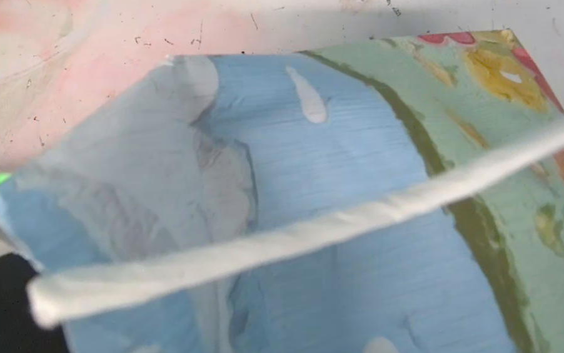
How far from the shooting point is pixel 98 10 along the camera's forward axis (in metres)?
0.38

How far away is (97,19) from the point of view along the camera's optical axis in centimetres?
37.5

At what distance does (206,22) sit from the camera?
37.4cm

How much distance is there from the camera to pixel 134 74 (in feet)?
1.18

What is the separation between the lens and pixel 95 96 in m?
0.35

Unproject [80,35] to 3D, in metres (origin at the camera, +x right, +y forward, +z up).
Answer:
(-0.194, 0.371, 0.126)

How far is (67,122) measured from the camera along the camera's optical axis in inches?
13.61

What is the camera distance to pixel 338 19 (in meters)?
0.37

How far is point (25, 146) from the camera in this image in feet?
1.11

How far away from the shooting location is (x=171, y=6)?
14.90 inches
